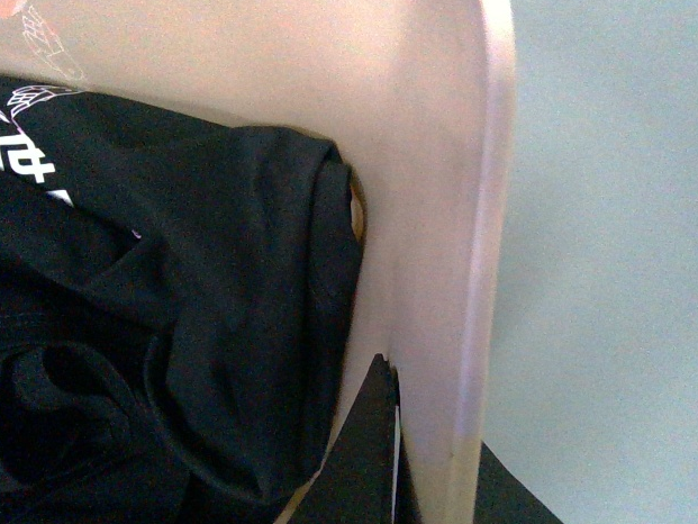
Q: What's the camera depth reading for the spot at x=66, y=294 (centimeters)? A rough figure will do. Spell it out.
A: Twenty-one centimetres
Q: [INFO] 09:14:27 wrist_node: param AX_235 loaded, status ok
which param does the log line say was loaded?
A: AX_235
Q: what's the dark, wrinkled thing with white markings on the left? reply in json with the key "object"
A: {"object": "black cloth with white print"}
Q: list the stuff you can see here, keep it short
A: black printed cloth, pale pinkish surface, grey-blue area, dark gripper tips
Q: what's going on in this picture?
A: a dark pointed gripper is at the bottom of a close-up view, next to a bunched black cloth with white print lying on a pale pinkish surface, with a plain grey-blue area beyond its edge.
Q: camera to the folded black garment at x=154, y=328 distance pls
Give it in centimeters. A rough figure will do. Spell it out.
A: Twenty-one centimetres
Q: From this vantage point, how far off is the spot at x=151, y=509 (centimeters)? A rough figure will do. Spell it out.
A: Twenty centimetres
